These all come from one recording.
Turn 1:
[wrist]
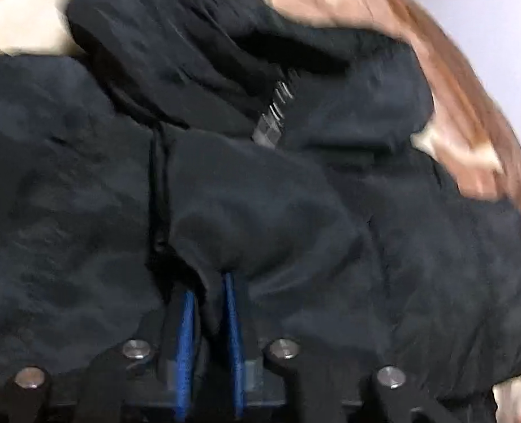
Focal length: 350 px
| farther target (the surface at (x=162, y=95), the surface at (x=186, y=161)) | the surface at (x=162, y=95) |
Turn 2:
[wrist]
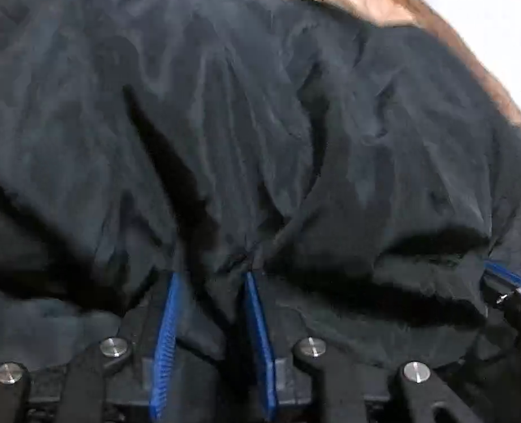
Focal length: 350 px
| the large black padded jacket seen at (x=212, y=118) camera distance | 4.5 inches |
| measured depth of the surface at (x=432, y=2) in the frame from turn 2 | 57.5 inches |
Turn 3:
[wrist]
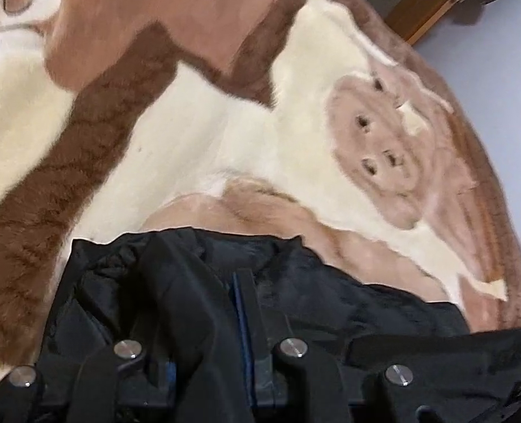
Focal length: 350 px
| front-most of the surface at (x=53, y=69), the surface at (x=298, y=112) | the surface at (x=53, y=69) |
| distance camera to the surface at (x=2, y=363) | 5.9 inches |
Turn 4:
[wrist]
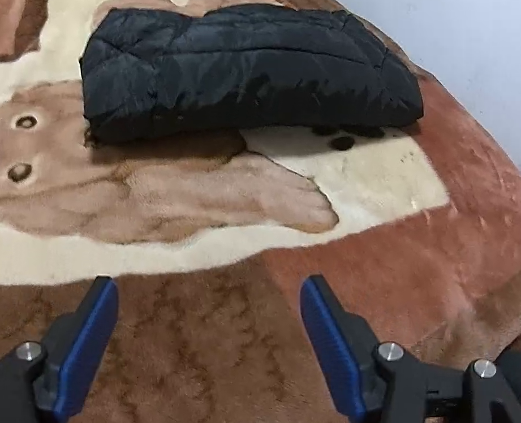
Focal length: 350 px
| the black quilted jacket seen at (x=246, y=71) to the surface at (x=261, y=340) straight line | 11.2 inches |
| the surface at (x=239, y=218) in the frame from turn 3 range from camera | 12.3 inches |
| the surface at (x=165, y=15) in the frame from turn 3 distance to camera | 13.7 inches |
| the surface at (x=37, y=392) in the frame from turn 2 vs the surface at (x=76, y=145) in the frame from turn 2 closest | the surface at (x=37, y=392) in the frame from turn 2 |
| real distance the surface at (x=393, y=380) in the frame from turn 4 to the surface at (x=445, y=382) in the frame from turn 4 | 0.8 inches |
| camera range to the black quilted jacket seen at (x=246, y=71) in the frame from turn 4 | 14.8 inches |
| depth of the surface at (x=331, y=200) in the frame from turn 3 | 16.2 inches |
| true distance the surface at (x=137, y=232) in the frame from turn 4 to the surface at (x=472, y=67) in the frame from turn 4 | 54.5 inches |
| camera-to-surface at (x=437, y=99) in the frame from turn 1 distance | 20.9 inches |
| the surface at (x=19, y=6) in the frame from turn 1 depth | 8.3 inches |
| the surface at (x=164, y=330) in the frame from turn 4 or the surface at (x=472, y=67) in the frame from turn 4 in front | the surface at (x=164, y=330) in the frame from turn 4 |
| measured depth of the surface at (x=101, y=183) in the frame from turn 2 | 3.9 inches |
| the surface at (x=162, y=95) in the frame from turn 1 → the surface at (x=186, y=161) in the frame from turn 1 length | 2.5 inches |
